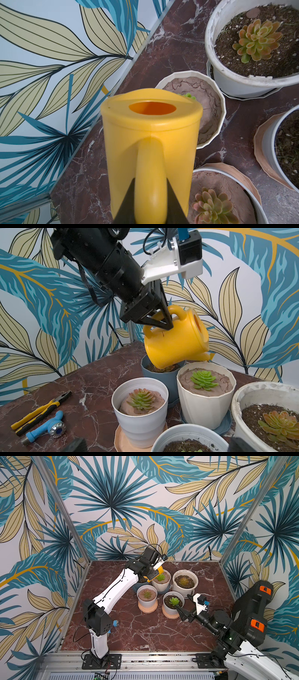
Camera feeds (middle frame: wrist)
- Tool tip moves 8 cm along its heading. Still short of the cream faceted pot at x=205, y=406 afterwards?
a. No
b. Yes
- b
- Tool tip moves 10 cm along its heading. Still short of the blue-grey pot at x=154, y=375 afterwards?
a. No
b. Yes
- b
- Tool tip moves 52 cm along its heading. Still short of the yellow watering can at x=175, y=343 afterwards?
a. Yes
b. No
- b
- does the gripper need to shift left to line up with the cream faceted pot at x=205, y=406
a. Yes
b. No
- b
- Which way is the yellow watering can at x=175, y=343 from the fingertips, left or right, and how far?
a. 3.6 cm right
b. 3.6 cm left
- a
